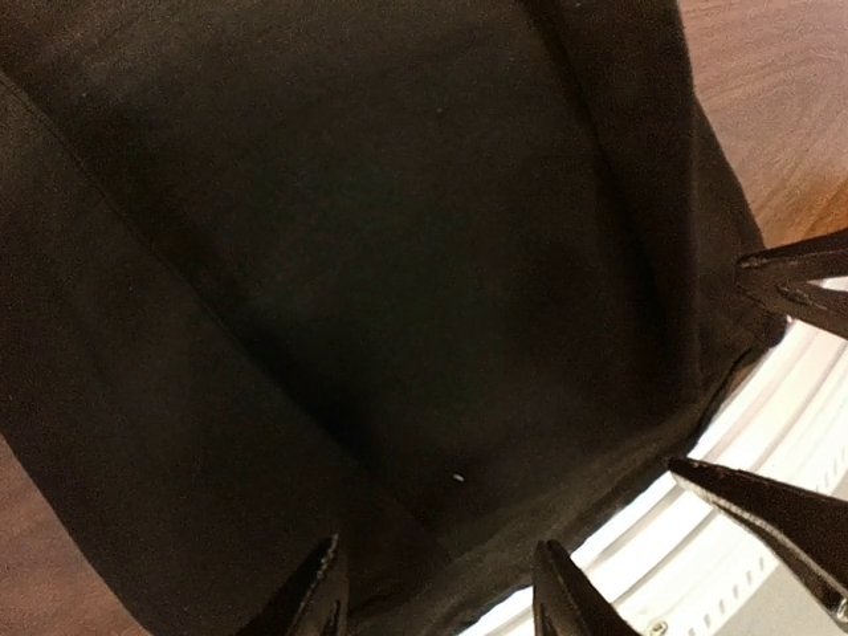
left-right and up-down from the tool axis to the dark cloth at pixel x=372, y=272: 18 millimetres to the left, 53 millimetres up
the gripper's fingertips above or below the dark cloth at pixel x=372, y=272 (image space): below
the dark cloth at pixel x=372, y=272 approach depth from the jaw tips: 49 millimetres
